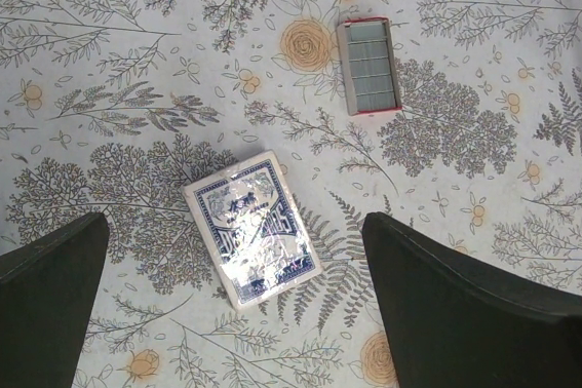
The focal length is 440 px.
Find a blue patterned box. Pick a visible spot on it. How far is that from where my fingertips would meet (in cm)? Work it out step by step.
Where the fingertips would meet: pixel (237, 216), depth ≈ 14.9 cm
Blue patterned box: pixel (240, 201), depth ≈ 29.0 cm
Ahead = object depth − fingertip depth = 29.0 − 14.9 = 14.1 cm
Right of the fingertips ≈ 0.0 cm
Down from the fingertips ≈ 0.8 cm
Straight-line distance = √(ahead² + right² + down²) = √(14.1² + 0.0² + 0.8²) = 14.1 cm
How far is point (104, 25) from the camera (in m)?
0.297
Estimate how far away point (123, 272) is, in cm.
29.2
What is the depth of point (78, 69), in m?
0.293
